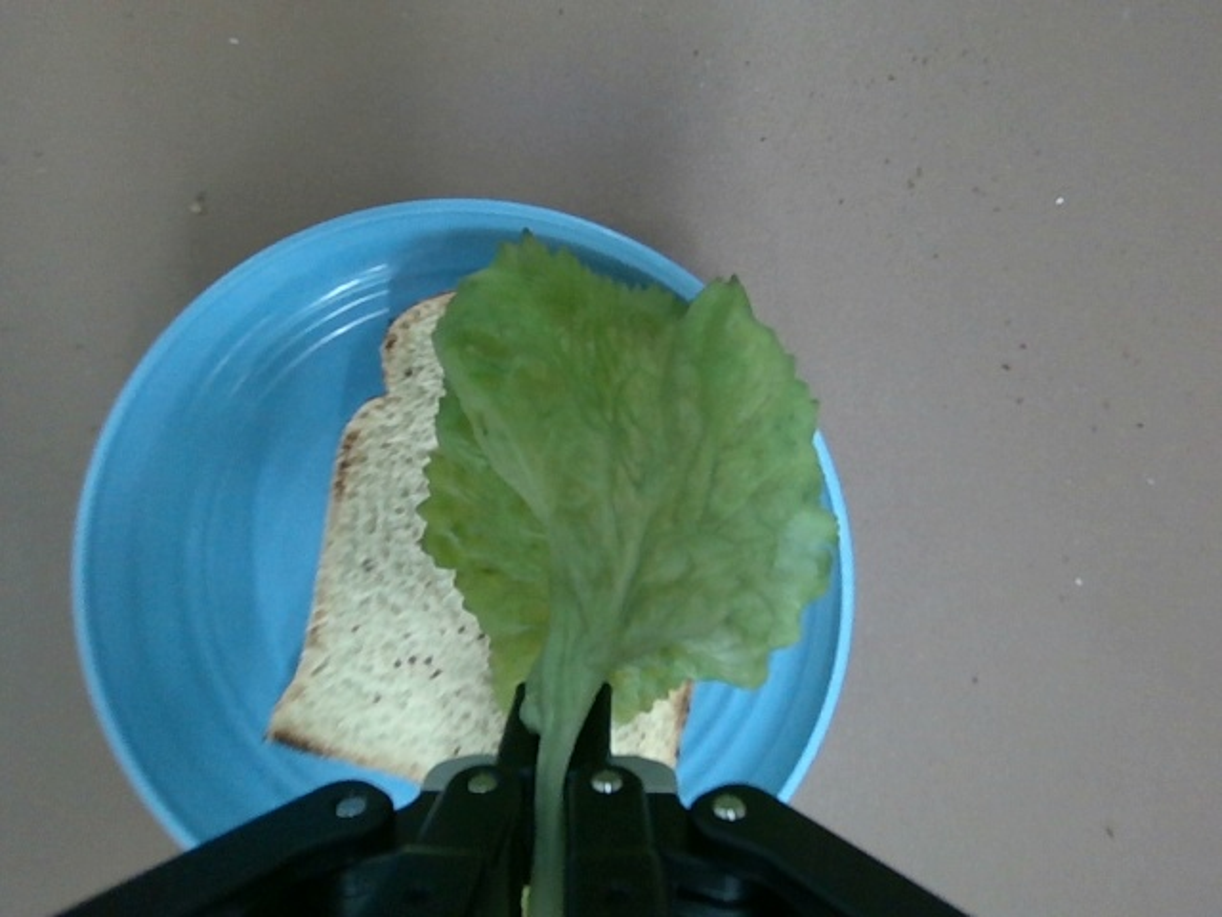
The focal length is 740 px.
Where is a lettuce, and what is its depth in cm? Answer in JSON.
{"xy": [631, 526], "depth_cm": 13.8}
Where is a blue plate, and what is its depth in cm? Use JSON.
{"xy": [201, 516], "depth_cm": 19.7}
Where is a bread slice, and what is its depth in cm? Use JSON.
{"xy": [388, 692], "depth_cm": 19.0}
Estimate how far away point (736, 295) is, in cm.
15.7
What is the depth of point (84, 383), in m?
0.21
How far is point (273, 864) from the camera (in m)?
0.10
